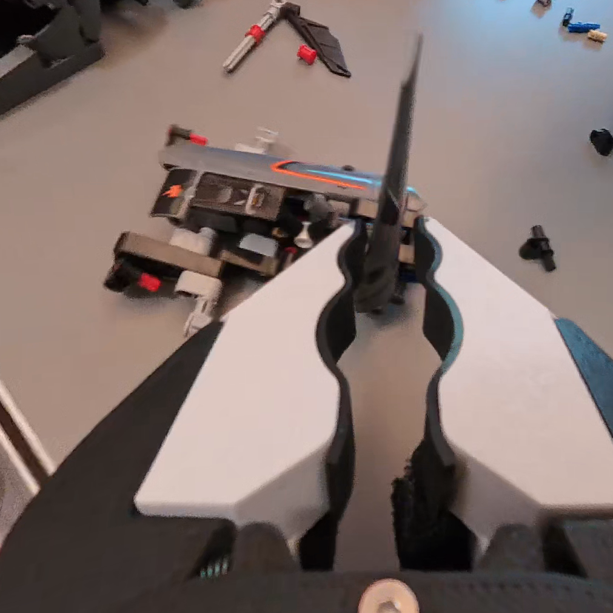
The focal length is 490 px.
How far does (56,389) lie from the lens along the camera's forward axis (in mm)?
185

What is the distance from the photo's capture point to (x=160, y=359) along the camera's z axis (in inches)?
7.52

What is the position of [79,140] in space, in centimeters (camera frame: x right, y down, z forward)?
(-9.6, -7.4, 23.0)

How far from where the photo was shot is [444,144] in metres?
0.244

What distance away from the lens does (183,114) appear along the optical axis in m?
0.240

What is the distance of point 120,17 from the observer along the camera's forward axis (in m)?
0.265

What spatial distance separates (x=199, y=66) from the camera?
0.834ft

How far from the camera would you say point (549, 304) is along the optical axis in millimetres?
207

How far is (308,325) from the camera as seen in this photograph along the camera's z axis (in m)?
0.095

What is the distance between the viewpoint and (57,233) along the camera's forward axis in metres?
0.210

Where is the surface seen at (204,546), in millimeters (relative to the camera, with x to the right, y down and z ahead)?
(-11, 28, 64)

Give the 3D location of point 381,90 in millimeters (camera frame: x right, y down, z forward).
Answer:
(43, -120, 257)
